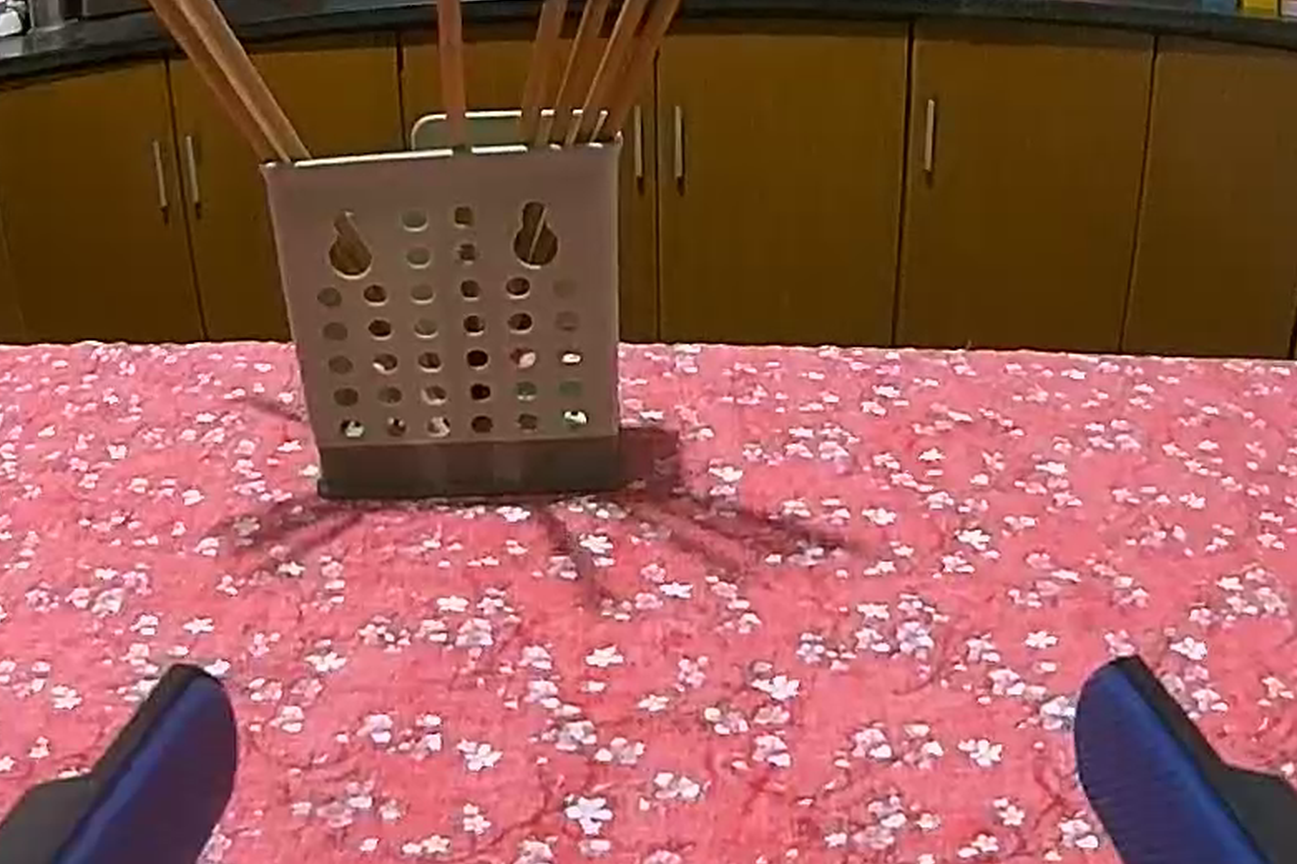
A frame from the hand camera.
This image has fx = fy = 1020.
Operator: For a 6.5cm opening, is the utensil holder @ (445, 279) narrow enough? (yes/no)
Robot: no
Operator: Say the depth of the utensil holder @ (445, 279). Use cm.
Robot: 37.4cm
